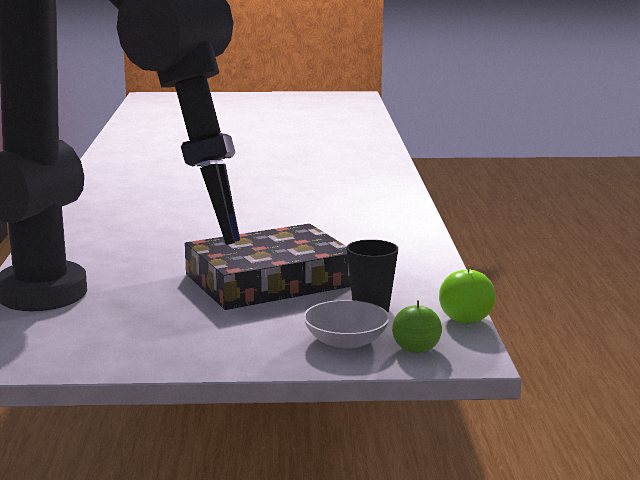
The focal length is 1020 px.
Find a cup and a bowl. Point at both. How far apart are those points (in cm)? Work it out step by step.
Cup: pixel (372, 271), depth ≈ 142.5 cm
Bowl: pixel (346, 322), depth ≈ 141.4 cm
Gap in the image plane ≈ 7.9 cm
Depth gap = 142.5 − 141.4 = 1.1 cm
Straight-line distance = √(gap in the image plane² + depth gap²) = √(7.9² + 1.1²) = 8.0 cm
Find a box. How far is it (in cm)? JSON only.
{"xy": [268, 265], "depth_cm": 150.0}
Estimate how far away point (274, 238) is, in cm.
161.7
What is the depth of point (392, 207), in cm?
196.4
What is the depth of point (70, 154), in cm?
148.1
